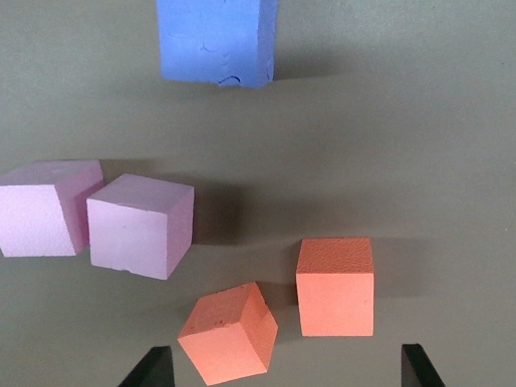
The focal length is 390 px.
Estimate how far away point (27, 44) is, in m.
0.298
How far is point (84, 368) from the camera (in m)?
0.438
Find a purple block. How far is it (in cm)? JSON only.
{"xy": [217, 31], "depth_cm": 23.1}
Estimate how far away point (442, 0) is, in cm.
26.7
